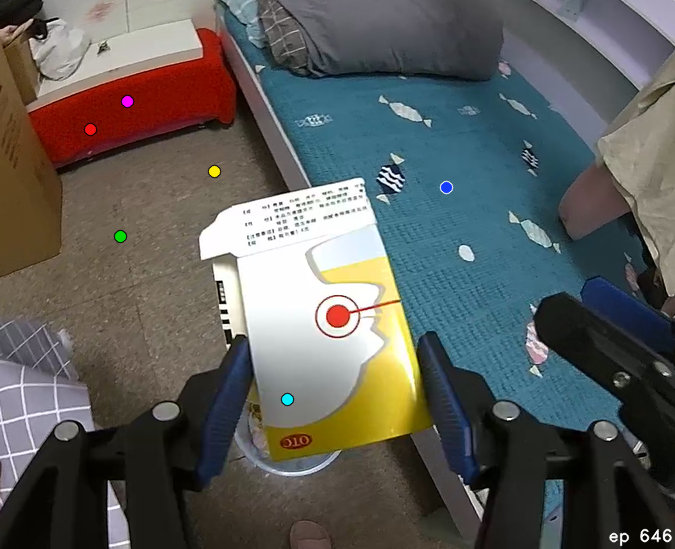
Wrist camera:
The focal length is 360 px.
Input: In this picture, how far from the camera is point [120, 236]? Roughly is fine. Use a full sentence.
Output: The photo places point [120, 236] at a depth of 1.06 m.
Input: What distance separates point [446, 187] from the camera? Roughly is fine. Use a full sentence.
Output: The camera depth at point [446, 187] is 0.84 m.
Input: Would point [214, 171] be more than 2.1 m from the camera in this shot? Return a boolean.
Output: false
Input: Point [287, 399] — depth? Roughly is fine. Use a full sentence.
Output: Point [287, 399] sits 0.11 m from the camera.
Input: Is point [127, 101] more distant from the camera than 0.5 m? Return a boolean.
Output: true
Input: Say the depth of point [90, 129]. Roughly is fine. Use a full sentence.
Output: Point [90, 129] sits 0.99 m from the camera.
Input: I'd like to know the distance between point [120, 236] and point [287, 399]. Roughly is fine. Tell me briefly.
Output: Straight-line distance, point [120, 236] to point [287, 399]: 1.21 m.
